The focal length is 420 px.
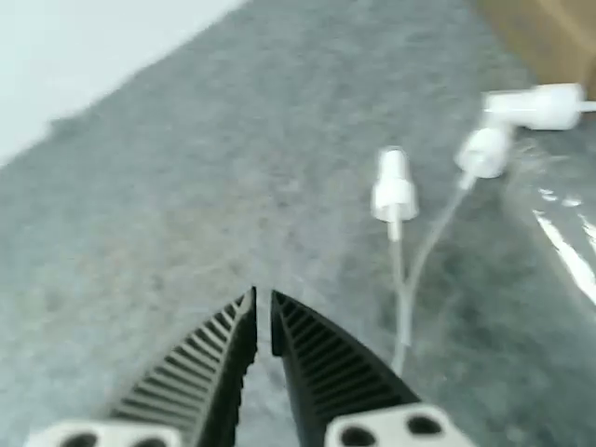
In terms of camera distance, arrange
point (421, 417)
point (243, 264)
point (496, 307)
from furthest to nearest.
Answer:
point (243, 264), point (496, 307), point (421, 417)

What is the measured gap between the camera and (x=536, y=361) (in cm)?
19.5

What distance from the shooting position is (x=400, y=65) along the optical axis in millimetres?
290

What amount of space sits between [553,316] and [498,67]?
0.516 feet

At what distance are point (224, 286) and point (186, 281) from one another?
34 mm

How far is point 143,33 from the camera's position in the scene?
447mm

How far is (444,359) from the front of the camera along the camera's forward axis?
8.26 inches

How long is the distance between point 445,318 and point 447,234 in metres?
0.047

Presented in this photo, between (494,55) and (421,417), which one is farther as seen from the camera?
(494,55)

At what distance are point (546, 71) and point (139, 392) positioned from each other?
267 mm

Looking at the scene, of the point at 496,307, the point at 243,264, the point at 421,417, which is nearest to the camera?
the point at 421,417

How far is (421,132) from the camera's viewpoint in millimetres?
266

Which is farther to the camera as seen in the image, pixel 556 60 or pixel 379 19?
pixel 379 19

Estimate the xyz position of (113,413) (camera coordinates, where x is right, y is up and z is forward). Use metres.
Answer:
(-0.035, -0.035, 0.080)

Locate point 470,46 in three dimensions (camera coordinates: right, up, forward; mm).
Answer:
(114, 119, 278)

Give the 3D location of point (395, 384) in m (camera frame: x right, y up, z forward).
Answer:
(0.021, -0.033, 0.088)

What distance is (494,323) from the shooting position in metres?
0.207

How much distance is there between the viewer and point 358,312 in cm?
23.9

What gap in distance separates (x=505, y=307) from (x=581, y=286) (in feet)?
0.115

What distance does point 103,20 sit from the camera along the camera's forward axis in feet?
1.375

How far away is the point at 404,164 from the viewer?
0.254 metres

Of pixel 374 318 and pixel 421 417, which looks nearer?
pixel 421 417

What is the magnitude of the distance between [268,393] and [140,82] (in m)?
0.335
